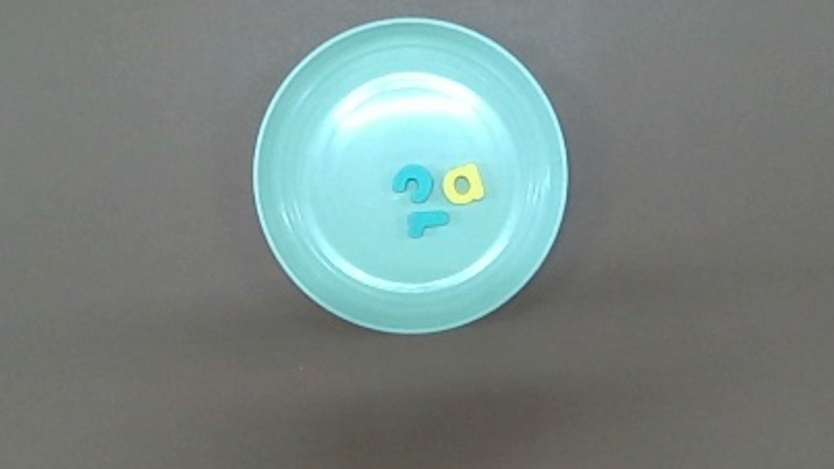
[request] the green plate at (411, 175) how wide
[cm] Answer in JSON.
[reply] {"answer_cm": 19.7}
